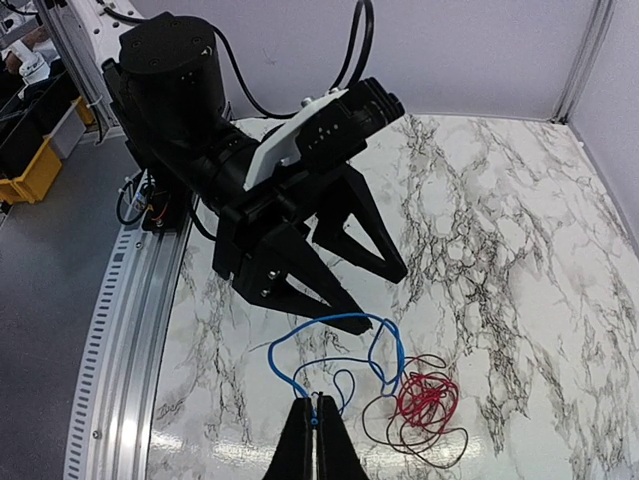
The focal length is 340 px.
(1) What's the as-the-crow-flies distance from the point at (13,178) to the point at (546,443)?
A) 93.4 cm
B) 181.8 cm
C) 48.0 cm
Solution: A)
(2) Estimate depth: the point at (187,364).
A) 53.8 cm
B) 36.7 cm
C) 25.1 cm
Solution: B)
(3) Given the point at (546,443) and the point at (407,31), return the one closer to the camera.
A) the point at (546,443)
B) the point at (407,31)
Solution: A)
